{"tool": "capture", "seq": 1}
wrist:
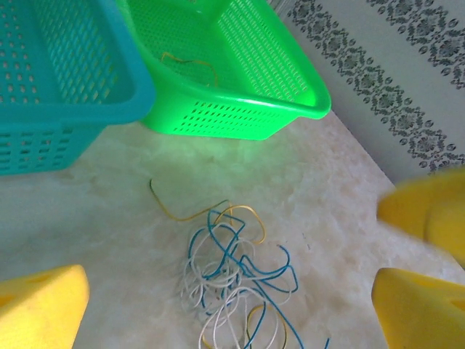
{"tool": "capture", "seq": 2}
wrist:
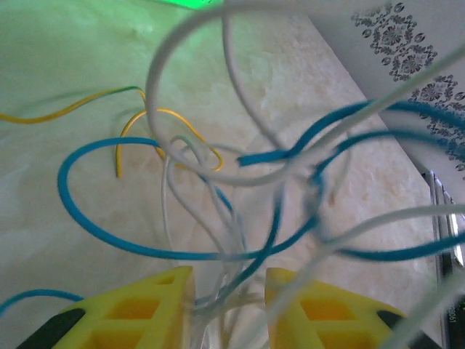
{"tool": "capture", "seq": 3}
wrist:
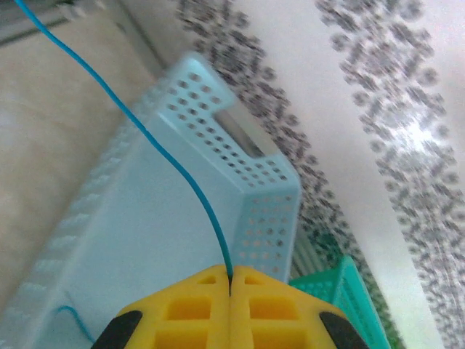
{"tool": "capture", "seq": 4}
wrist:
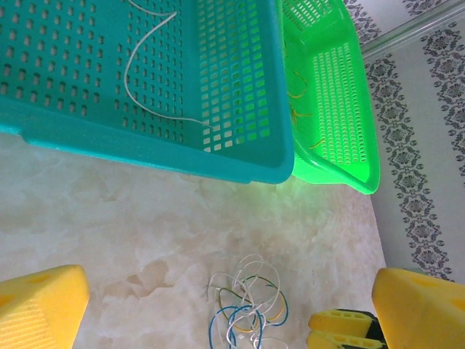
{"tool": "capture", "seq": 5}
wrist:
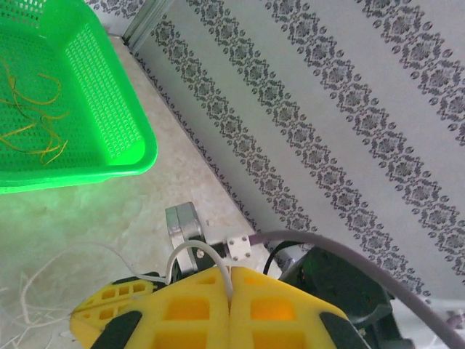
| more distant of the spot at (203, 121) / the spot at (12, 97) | the spot at (203, 121) |
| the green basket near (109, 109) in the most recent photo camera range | 0.478 metres |
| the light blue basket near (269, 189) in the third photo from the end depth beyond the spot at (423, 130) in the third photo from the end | 0.083 metres |
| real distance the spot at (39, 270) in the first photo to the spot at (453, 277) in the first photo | 0.579 metres |
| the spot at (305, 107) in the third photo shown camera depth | 0.313 metres |
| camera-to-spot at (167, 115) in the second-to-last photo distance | 0.296 metres |
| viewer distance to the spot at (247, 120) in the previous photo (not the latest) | 0.279 metres |
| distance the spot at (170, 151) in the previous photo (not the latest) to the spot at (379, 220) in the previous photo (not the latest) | 0.718 metres |
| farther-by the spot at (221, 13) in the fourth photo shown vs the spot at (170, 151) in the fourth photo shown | 0.164 metres |
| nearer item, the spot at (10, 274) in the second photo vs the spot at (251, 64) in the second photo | the spot at (10, 274) in the second photo |
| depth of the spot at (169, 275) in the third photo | 0.278 metres |
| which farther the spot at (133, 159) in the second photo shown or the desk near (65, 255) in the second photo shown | the spot at (133, 159) in the second photo shown |
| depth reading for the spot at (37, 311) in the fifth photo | 0.313 metres |
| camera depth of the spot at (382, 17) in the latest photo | 0.526 metres |
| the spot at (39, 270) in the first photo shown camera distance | 0.190 metres |
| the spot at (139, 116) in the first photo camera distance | 0.171 metres |
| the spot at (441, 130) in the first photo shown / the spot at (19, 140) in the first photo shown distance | 0.661 metres |
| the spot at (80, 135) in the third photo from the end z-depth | 0.240 metres |
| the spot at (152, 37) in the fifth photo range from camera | 0.756 metres |
